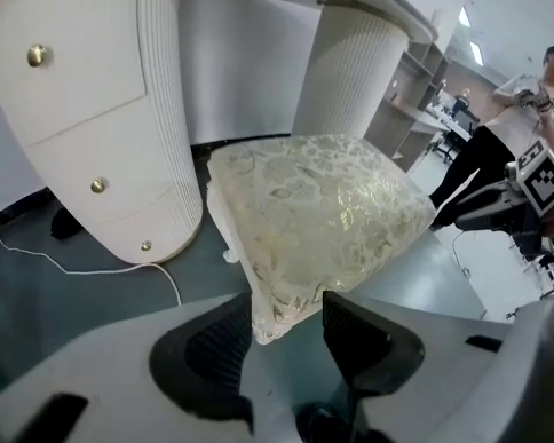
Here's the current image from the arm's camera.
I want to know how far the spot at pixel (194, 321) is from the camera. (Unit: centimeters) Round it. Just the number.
7
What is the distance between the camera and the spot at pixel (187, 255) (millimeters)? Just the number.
523
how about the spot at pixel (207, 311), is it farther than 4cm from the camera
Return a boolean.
True
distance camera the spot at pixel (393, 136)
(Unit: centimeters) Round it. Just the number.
94
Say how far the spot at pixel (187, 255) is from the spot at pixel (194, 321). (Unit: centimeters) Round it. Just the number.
52
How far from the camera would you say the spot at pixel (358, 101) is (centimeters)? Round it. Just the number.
45
